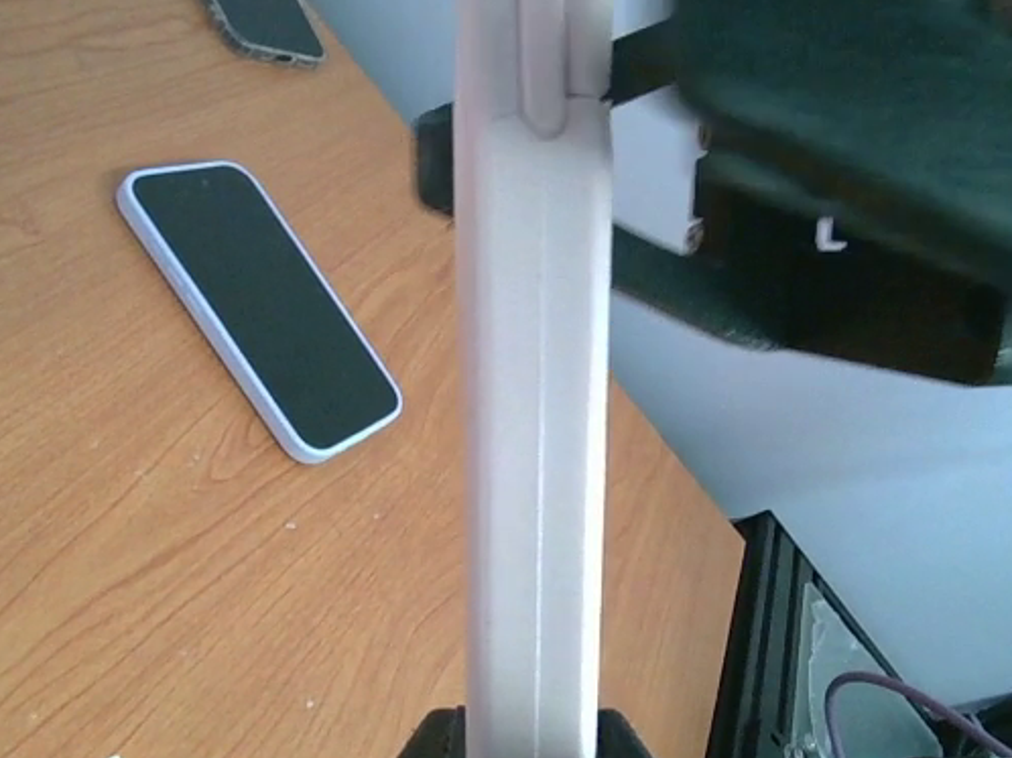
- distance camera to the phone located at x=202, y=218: 35.8 cm
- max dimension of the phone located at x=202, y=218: 15.0 cm
